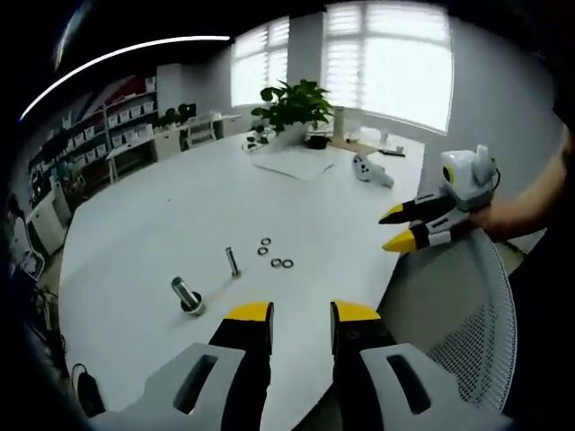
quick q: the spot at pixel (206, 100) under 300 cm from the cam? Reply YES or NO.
NO.
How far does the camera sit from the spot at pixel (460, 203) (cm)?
18.0 cm.
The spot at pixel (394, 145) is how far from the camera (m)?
1.123 m.
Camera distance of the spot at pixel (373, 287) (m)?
0.275 m.
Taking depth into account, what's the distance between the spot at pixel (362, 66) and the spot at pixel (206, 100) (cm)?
423.5 cm.
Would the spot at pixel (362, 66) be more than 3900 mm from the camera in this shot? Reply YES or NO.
NO.
